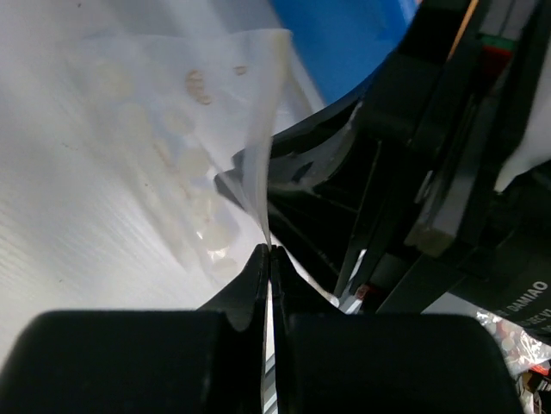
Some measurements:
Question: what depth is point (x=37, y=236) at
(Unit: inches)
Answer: 7.8

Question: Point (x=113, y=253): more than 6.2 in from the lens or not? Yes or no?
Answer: Yes.

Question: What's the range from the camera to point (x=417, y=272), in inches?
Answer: 3.2

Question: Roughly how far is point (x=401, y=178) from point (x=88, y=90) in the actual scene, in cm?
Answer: 19.7

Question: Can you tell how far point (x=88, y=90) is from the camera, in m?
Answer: 0.195

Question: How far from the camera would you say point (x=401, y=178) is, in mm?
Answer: 66

